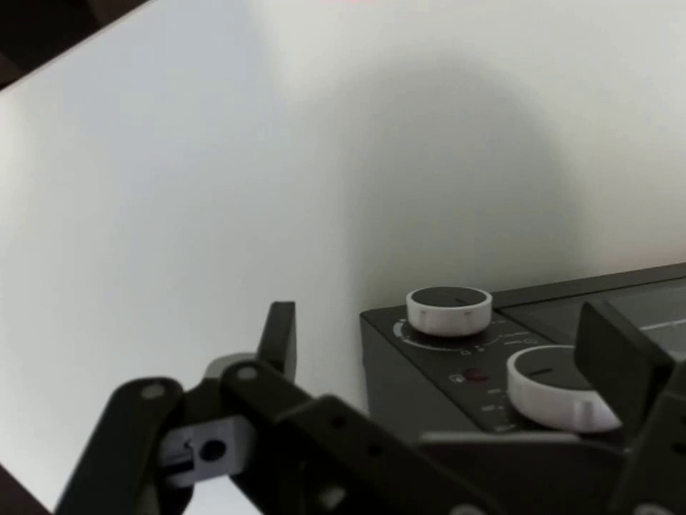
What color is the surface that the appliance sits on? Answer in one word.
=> White
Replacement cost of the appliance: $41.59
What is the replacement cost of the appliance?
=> It is $41.59.
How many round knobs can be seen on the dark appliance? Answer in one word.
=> Two
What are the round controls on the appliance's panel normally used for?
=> They are turned to adjust the appliance's settings.
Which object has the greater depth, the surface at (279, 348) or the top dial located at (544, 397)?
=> The top dial located at (544, 397).
